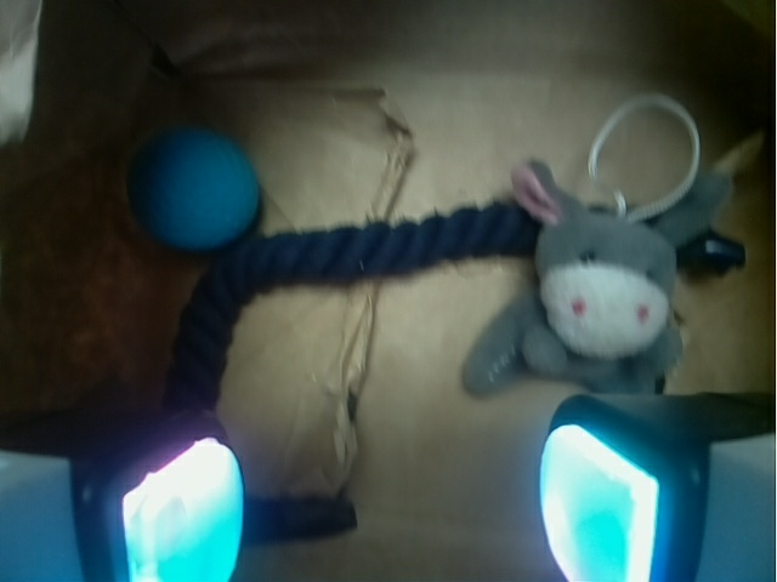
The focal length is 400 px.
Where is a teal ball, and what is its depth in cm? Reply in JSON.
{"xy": [192, 184], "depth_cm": 11.9}
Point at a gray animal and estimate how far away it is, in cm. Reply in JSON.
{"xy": [591, 327], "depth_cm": 9.9}
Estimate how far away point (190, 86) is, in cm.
14.5
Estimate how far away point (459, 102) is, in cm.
14.3
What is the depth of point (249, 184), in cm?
12.9
